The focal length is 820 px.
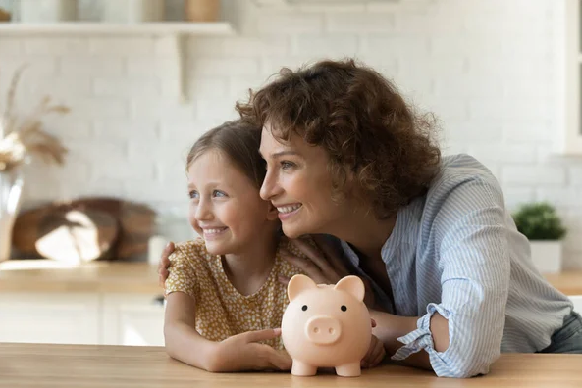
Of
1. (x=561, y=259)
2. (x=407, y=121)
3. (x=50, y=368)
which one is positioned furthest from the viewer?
(x=561, y=259)

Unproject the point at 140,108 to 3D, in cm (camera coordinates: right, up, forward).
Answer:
(-63, 36, 345)

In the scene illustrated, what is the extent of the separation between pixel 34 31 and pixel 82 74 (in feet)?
0.84

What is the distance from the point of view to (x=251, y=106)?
1469mm

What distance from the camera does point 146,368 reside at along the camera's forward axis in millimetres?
1150

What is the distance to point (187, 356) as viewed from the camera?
118 cm

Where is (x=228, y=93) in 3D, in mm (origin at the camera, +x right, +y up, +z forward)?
(-261, 417, 3397)

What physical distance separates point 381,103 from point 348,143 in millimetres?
94

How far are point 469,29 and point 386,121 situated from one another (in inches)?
83.3

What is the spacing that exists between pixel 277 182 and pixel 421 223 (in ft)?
0.90

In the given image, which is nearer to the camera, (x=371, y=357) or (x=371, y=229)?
(x=371, y=357)

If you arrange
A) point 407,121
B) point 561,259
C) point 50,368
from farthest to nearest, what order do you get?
point 561,259 → point 407,121 → point 50,368

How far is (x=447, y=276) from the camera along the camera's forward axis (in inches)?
47.2

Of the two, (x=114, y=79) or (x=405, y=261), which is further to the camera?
(x=114, y=79)

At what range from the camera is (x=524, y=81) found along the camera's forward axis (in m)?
3.31

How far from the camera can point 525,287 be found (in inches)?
62.0

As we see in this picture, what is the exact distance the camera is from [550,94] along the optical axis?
3.30 meters

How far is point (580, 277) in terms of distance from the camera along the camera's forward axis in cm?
297

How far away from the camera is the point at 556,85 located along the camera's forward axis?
325cm

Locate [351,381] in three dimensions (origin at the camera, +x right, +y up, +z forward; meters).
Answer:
(0.08, -0.25, 1.08)

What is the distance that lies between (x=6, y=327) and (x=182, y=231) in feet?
2.57

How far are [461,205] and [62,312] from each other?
1.99 m
